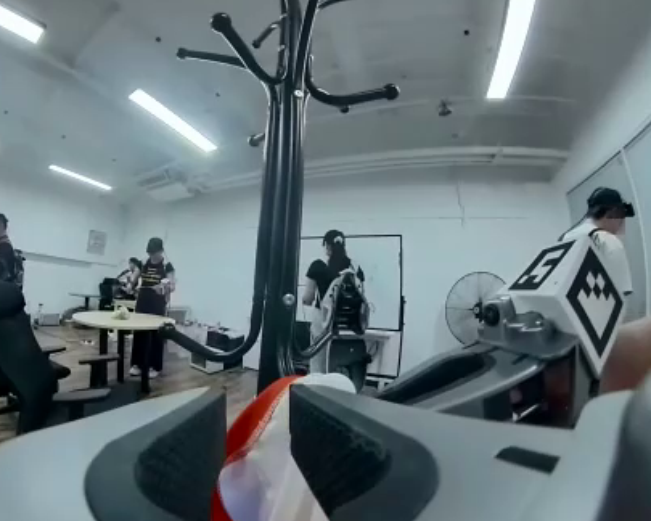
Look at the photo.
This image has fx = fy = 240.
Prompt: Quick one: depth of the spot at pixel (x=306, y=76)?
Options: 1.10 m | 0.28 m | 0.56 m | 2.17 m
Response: 0.28 m

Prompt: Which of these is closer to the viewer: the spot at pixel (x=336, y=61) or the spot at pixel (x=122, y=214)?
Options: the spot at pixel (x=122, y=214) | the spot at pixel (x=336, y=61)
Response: the spot at pixel (x=336, y=61)

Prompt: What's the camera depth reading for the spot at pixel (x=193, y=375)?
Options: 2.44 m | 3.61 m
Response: 2.44 m

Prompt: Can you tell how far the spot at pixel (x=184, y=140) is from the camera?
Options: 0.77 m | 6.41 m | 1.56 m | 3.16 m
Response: 3.16 m

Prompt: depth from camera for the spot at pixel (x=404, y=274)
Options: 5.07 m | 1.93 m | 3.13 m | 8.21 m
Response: 3.13 m

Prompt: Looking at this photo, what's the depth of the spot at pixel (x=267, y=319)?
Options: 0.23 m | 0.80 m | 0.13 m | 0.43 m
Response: 0.23 m

